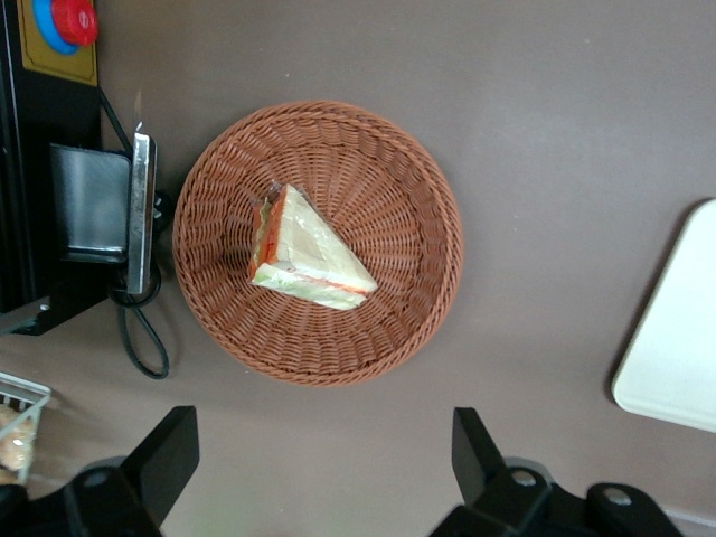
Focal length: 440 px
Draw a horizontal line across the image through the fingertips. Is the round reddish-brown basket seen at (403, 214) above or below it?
Above
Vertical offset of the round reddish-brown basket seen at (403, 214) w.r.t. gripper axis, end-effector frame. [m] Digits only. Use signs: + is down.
-0.065
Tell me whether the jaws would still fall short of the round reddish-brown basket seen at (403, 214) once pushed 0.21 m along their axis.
Yes
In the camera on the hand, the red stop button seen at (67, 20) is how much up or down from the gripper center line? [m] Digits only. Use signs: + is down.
-0.228
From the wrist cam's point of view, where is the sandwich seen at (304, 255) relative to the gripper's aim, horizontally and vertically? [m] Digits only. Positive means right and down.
[-0.036, -0.031]
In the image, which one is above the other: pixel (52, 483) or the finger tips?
The finger tips
